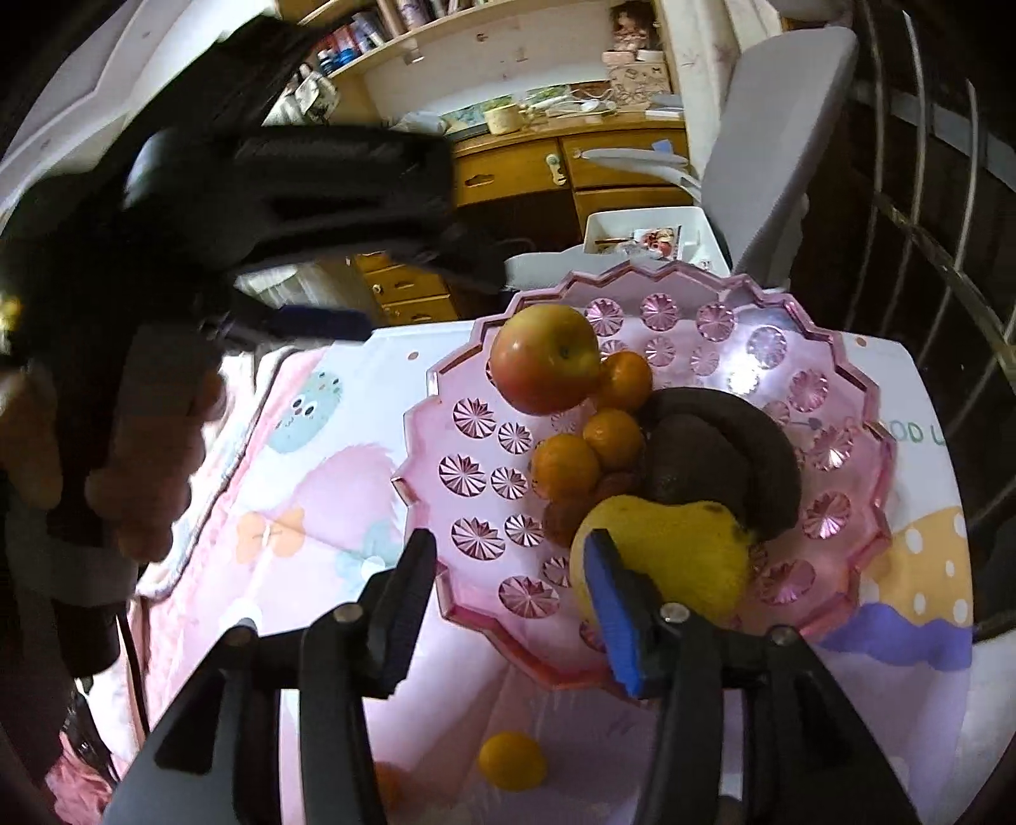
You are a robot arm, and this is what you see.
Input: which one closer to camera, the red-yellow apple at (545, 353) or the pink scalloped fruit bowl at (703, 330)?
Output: The red-yellow apple
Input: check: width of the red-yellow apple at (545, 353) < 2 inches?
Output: No
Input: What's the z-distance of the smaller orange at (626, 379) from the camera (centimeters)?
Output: 22.7 centimeters
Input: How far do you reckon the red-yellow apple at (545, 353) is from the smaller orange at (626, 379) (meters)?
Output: 0.058 meters
